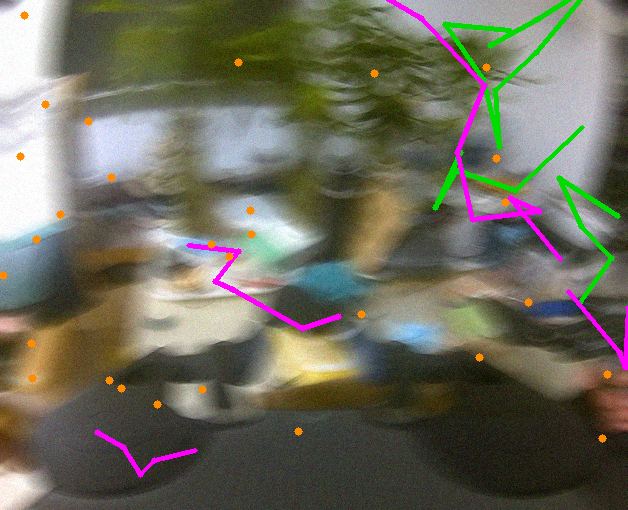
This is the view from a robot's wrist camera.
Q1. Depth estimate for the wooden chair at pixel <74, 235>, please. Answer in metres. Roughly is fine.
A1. around 0.54 meters

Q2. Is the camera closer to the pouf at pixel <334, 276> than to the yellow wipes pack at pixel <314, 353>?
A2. no

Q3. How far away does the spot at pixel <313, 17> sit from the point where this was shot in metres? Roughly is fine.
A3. around 0.79 meters

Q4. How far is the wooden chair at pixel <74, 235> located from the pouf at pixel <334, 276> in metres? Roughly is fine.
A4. around 0.63 meters

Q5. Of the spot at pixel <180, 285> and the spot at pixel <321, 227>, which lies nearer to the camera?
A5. the spot at pixel <180, 285>

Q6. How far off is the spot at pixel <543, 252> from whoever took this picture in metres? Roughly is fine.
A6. around 0.62 meters

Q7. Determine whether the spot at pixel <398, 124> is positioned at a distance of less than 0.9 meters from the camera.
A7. yes

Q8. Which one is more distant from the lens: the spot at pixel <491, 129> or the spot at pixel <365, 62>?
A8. the spot at pixel <491, 129>

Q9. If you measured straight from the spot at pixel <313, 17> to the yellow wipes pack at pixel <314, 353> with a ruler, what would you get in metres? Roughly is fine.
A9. around 1.10 meters

